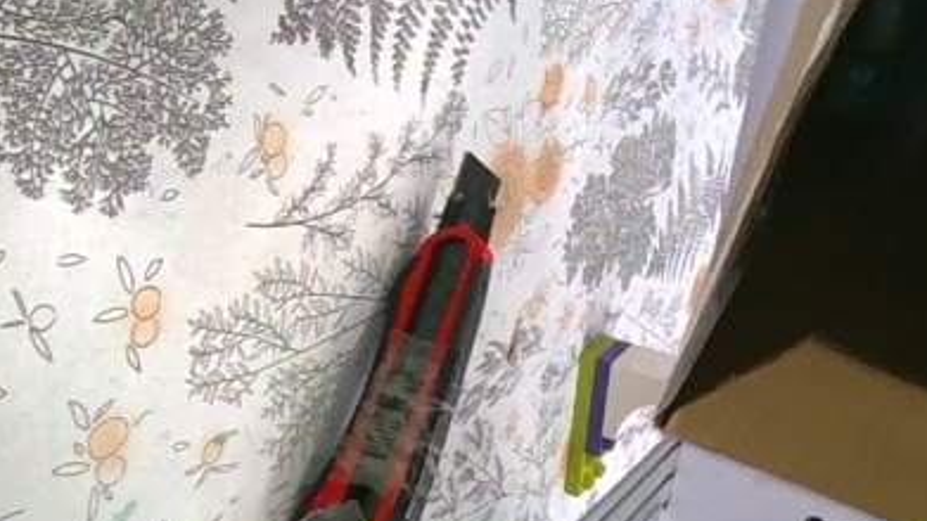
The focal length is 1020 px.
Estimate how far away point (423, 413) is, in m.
0.355
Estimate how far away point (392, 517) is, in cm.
35.0
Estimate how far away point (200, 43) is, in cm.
25.4
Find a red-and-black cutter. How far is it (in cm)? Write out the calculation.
Location: (375, 477)
Endpoints: (374, 364), (457, 398)
Apparent size = √((457 − 374)² + (398 − 364)²) = 90 px
Actual size ≈ 3.3 cm
Distance from the camera = focal length × actual size ÷ apparent size = 1020 × 3.3 ÷ 90 = 37.4 cm
